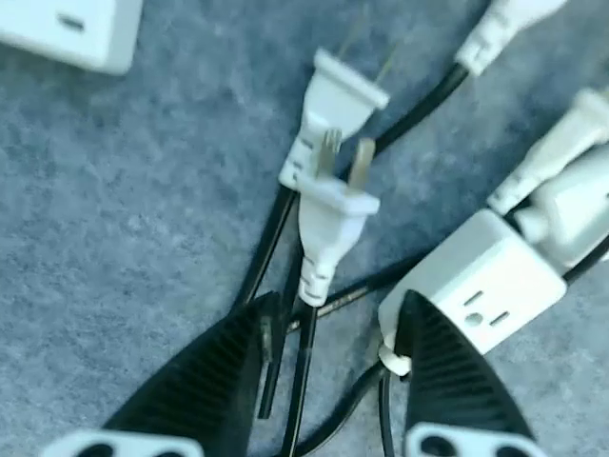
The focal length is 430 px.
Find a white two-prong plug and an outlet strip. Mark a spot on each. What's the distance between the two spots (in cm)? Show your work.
White two-prong plug: at (335, 209), depth ≈ 12.2 cm
Outlet strip: at (485, 278), depth ≈ 11.6 cm
Difference across the image ≈ 4.4 cm
Depth difference = 12.2 - 11.6 = 0.6 cm
Total distance = √(difference across the image² + depth difference²) = √(4.4² + 0.6²) = 4.4 cm
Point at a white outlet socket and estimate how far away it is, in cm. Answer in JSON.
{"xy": [91, 35], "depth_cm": 10.5}
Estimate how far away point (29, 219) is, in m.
0.137
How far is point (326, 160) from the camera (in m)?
0.125
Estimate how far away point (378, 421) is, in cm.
16.3
